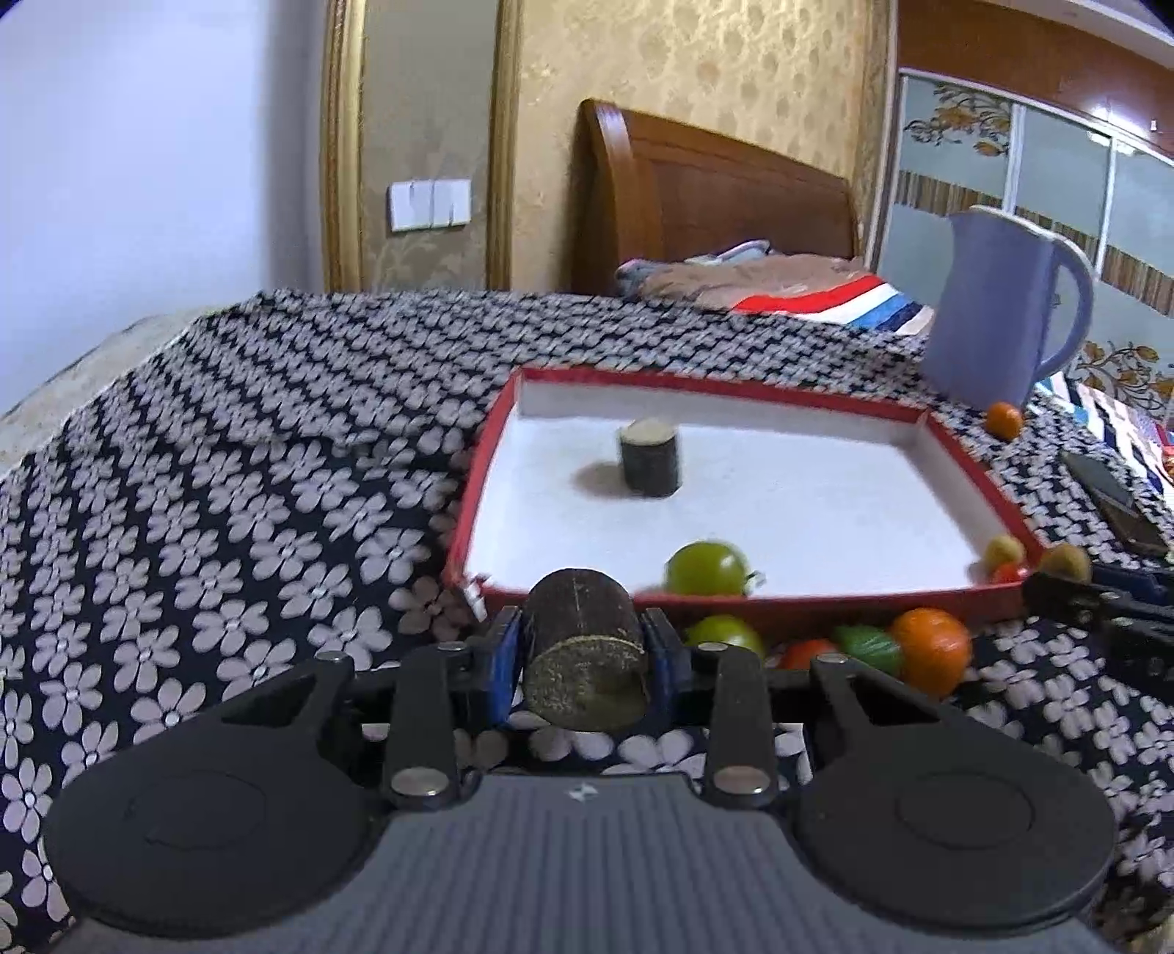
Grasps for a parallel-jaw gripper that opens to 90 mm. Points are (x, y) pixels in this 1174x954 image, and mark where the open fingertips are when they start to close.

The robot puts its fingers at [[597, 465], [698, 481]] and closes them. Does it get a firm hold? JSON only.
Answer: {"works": true}

